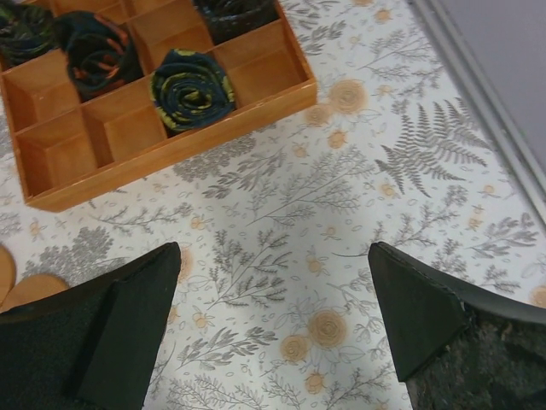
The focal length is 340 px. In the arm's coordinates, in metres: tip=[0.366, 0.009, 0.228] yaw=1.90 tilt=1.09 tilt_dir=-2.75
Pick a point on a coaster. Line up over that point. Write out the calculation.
Coaster: at (35, 288)
Spot straight below the gripper: (300, 269)
Gap right in the picture ~ -0.307 m
Gap up in the picture ~ -0.023 m
Picture right, in the arm's axes = (cos(yaw), sin(yaw)) = (cos(1.90), sin(1.90)) = (-0.323, 0.946)
Picture up, in the arm's axes = (-sin(yaw), cos(yaw)) = (-0.946, -0.323)
Move = gap right * picture right + gap up * picture up = -0.307 * (-0.323, 0.946) + (-0.023) * (-0.946, -0.323) = (0.121, -0.283) m
New position = tip + move = (0.366, 0.009) + (0.121, -0.283) = (0.487, -0.274) m
Length of the move = sqrt(0.121**2 + (-0.283)**2) = 0.308 m
Lined up before moving (within 0.02 m)? 0.308 >= 0.02, so no
